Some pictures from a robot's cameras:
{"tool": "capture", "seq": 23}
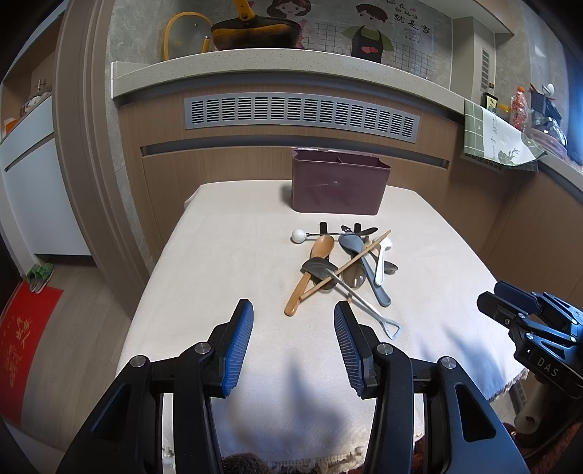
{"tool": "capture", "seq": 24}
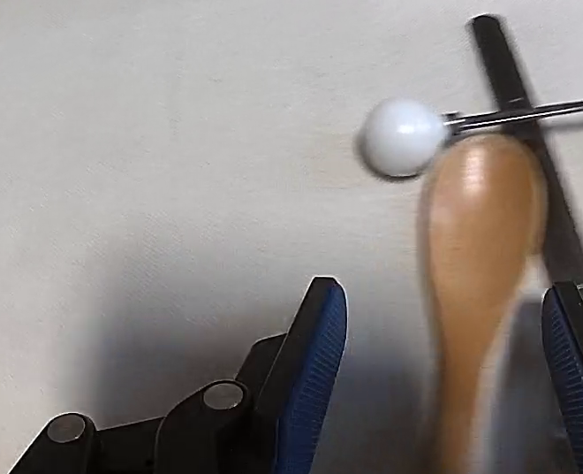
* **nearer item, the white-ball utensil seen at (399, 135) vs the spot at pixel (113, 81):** the white-ball utensil seen at (399, 135)
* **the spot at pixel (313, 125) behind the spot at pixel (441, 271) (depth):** 1.1 inches
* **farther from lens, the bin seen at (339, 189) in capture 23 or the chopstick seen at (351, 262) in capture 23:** the bin
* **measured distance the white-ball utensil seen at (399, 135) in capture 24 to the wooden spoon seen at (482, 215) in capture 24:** 1.2 inches
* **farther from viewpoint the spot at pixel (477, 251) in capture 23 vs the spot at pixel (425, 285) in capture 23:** the spot at pixel (477, 251) in capture 23
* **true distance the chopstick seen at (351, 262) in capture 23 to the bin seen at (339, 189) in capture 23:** 6.3 inches
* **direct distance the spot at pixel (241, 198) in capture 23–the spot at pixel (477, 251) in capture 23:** 39.3 inches
